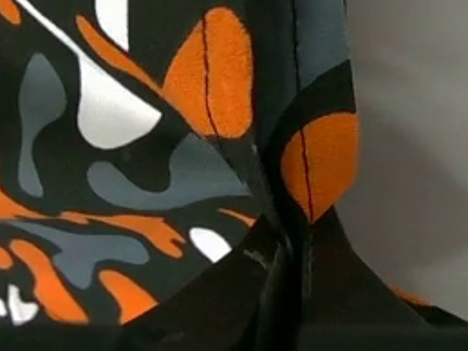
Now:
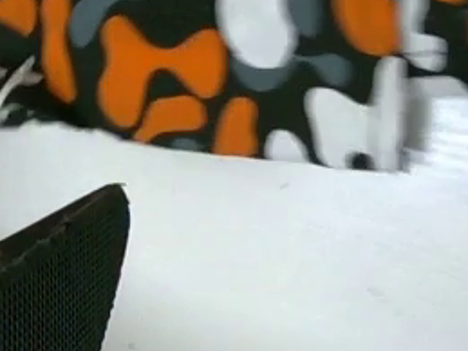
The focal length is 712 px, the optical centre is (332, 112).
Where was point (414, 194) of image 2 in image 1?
hidden
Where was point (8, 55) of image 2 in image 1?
out of view
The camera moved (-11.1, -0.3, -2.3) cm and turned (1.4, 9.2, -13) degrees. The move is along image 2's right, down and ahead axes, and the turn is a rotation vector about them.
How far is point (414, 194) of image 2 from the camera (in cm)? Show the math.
Same point in image 1: hidden, so can't triangulate
Depth by eye ≈ 25.8 cm
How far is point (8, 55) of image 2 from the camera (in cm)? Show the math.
Same point in image 1: out of view, so can't triangulate
Depth by eye ≈ 32.0 cm
